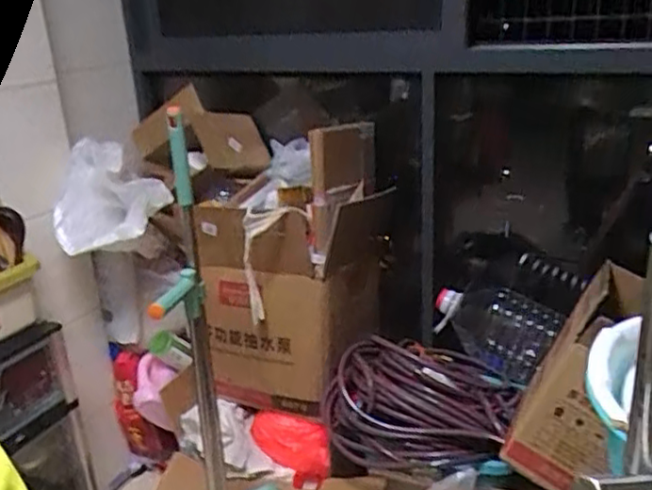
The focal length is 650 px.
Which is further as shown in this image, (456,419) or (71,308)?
(71,308)

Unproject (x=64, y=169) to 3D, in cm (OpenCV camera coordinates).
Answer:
(-59.0, -17.1, 146.9)

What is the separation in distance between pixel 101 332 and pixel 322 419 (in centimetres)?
63.9

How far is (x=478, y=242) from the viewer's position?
198.1 centimetres

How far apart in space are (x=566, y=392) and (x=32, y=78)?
4.238 feet

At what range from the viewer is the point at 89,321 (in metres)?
1.672

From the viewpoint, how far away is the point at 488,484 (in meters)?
1.281

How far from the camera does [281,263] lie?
1458mm

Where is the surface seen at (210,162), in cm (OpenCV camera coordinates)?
(-29.2, -20.8, 164.5)

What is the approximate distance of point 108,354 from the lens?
1702 mm

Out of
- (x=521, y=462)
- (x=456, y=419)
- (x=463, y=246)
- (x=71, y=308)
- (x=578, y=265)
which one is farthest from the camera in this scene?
(x=578, y=265)

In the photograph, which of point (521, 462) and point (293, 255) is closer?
point (521, 462)

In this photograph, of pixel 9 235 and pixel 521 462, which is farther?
pixel 9 235

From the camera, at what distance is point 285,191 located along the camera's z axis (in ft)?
5.209

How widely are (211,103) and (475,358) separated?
0.927m

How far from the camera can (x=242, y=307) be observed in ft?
5.011

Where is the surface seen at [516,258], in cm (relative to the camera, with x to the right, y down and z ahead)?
(53.0, 3.8, 181.0)

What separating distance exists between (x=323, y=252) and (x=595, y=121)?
160.5cm

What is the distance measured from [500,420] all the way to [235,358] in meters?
0.641

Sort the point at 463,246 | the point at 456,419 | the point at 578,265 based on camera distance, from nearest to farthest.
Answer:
the point at 456,419 < the point at 463,246 < the point at 578,265

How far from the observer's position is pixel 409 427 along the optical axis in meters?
1.357

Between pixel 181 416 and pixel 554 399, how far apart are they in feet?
2.971

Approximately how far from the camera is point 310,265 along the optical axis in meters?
1.448
